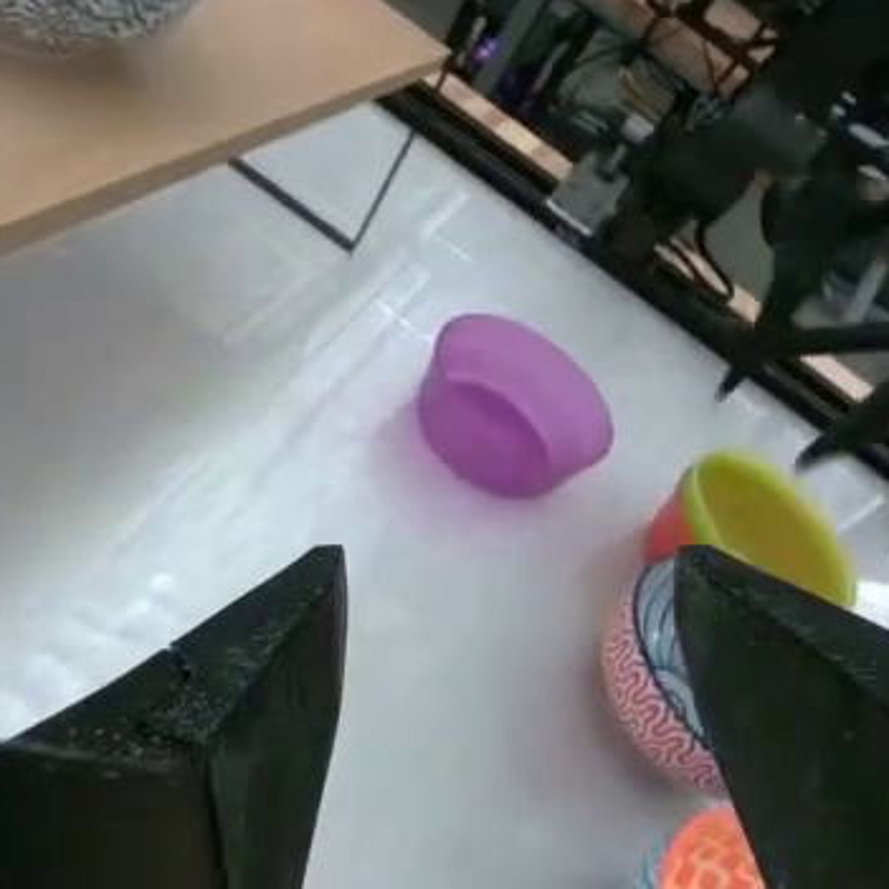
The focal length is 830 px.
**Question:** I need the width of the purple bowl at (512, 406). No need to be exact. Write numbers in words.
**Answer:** Eleven centimetres

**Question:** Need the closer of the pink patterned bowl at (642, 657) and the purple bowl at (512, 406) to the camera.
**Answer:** The pink patterned bowl

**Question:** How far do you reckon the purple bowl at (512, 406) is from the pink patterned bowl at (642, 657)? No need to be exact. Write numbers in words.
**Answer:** Seventeen centimetres

